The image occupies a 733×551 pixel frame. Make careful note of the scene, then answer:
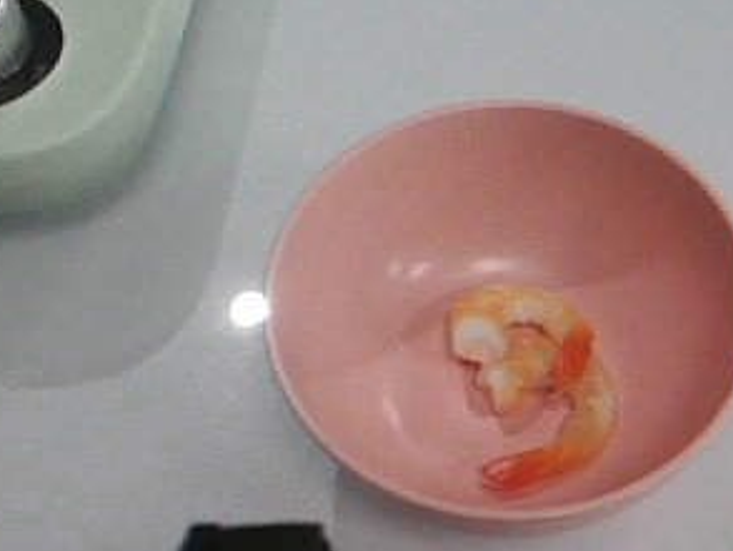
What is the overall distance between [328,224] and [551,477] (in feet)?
0.317

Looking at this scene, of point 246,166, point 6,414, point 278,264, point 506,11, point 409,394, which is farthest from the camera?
point 506,11

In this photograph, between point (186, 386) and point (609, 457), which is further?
point (186, 386)

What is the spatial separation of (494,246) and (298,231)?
0.221 ft

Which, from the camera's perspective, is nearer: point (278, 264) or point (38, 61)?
point (278, 264)

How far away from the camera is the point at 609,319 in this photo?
1.212 feet

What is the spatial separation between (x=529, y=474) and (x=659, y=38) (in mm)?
195

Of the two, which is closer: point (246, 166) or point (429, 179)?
point (429, 179)

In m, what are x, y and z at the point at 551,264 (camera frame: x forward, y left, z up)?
(0.382, -0.058, 0.004)

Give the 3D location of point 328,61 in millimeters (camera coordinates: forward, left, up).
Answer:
(463, 14, 79)

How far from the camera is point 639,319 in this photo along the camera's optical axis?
36.3 centimetres

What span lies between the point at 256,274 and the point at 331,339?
0.210ft

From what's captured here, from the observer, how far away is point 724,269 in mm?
338

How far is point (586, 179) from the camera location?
370mm

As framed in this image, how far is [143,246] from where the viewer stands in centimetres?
42.3

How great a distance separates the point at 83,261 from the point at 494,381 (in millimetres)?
147

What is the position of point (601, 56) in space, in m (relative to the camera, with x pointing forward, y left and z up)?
(0.456, -0.088, 0.082)

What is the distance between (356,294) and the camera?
1.212 ft

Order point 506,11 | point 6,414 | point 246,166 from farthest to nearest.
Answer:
point 506,11 > point 246,166 > point 6,414

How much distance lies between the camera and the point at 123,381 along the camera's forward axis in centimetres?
39.5

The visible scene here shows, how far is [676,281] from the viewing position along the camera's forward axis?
35.6 centimetres

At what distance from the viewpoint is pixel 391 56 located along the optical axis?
0.463 metres

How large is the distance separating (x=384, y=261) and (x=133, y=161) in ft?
0.376
